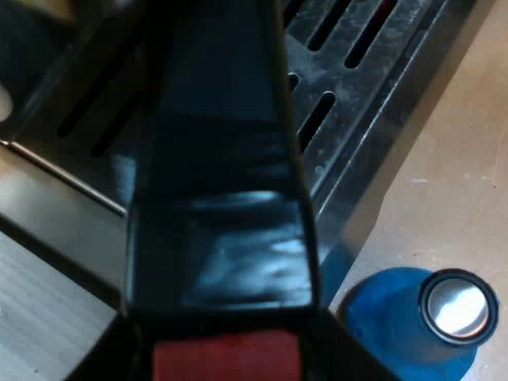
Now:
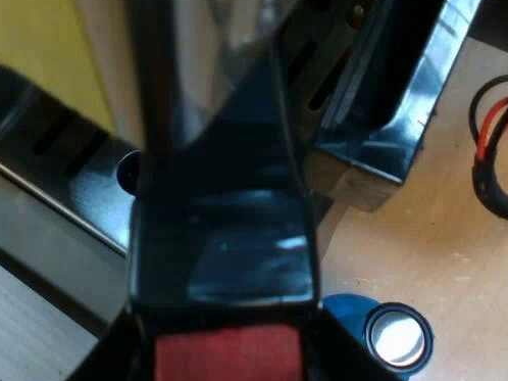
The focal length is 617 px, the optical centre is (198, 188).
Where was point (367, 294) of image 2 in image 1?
[425, 266]
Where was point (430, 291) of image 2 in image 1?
[496, 260]
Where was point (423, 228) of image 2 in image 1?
[484, 192]
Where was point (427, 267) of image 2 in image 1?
[491, 233]
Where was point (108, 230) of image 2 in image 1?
hidden
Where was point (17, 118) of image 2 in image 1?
[41, 101]
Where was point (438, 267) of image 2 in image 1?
[503, 233]
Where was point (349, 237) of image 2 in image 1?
[401, 206]
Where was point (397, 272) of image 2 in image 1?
[457, 241]
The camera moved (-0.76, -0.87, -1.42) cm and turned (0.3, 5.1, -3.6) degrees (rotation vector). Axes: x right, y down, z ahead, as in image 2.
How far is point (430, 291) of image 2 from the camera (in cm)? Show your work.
Same point in image 1: (496, 260)
Lens distortion: small
With the camera's turn undone = (496, 260) rotated by (-0.3, -5.1, 3.6) degrees = (426, 277)
Shift in y = 277 - 291 = -14 px
Pixels from centre = 277 - 188 = 89 px
Depth = (focal length · move down - pixels from centre · move ahead) / shift = (617 · (-0.87) - 89 · (-1.42)) / (-14) = (-536.79 - (-126.38)) / (-14) = -410.41 / (-14) = 29.3 cm
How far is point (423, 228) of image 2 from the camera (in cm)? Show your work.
Same point in image 1: (484, 192)
Lens distortion: small
With the camera's turn undone = (484, 192) rotated by (-0.3, -5.1, 3.6) degrees = (419, 211)
Shift in y = 211 - 228 = -17 px
Pixels from centre = 211 - 188 = 23 px
Depth = (focal length · move down - pixels from centre · move ahead) / shift = (617 · (-0.87) - 23 · (-1.42)) / (-17) = (-536.79 - (-32.66)) / (-17) = -504.13 / (-17) = 29.7 cm
